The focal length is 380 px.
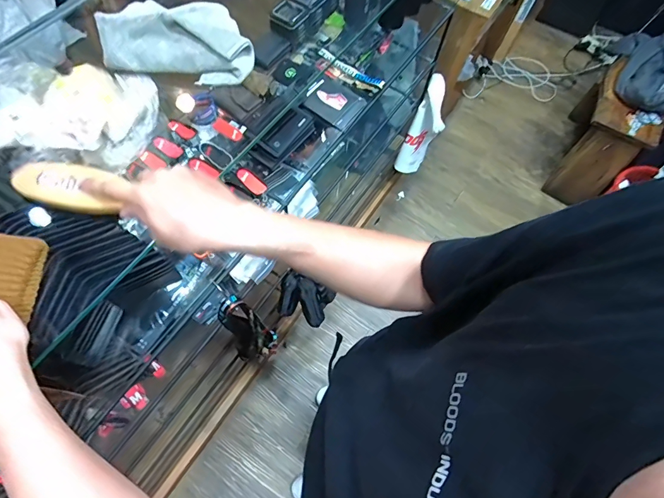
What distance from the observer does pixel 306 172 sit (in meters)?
0.948

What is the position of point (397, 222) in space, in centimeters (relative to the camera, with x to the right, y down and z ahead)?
(31.7, -13.0, 187.6)

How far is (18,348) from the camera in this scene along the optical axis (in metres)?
0.334

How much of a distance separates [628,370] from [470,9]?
142.2cm

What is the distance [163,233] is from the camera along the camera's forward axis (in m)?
0.358

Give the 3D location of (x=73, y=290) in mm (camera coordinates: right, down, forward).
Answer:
(-420, 67, 613)

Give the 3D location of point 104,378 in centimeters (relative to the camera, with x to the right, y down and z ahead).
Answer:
(-41.8, 23.7, 69.5)

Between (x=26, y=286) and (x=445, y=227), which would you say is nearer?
(x=26, y=286)

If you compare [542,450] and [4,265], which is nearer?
[542,450]

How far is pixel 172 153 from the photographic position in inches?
32.48

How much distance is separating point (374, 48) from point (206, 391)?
1259 millimetres

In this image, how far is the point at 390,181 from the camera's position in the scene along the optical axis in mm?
1888

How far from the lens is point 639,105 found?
1461mm

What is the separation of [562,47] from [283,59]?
215.4 centimetres

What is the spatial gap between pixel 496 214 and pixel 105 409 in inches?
70.69

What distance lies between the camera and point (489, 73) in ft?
7.184

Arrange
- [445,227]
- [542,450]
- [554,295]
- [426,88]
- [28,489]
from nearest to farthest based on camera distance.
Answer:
[542,450]
[554,295]
[28,489]
[426,88]
[445,227]

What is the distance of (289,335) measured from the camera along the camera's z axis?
154.8 cm

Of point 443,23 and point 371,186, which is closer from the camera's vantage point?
point 443,23

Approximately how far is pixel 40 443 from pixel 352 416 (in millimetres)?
270

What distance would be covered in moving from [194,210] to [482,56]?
86.21 inches

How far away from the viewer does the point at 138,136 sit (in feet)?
1.543

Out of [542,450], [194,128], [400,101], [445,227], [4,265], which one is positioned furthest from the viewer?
[445,227]
